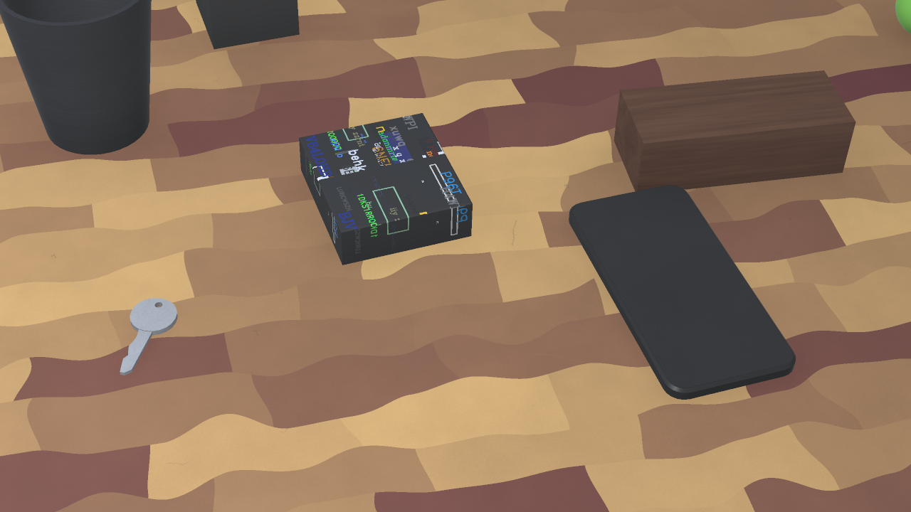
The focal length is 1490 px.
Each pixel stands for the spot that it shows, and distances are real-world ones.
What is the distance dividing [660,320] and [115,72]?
0.329 metres

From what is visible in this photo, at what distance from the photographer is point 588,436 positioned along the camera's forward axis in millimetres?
717

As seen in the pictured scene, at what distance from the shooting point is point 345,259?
798 mm

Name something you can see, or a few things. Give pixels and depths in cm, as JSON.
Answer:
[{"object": "key", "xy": [147, 327], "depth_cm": 76.0}, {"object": "box", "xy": [384, 188], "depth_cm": 80.9}]

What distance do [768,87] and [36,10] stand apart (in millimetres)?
425

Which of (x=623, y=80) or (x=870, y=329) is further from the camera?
(x=623, y=80)

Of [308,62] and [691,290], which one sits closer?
[691,290]

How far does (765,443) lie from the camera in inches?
28.23

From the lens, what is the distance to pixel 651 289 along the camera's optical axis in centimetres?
78.1

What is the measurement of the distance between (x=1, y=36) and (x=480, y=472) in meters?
0.459

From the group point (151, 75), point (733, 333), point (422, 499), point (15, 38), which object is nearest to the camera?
point (422, 499)

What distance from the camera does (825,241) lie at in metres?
0.824

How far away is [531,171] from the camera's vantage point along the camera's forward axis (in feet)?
2.827

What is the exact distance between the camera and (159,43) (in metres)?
0.946

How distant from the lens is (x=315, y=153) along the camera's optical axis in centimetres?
82.9

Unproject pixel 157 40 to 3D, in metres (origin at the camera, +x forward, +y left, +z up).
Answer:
(0.949, 0.190, 0.138)

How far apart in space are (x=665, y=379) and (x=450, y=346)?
110 mm

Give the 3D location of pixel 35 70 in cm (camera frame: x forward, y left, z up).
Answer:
(82.0, 23.2, 10.3)
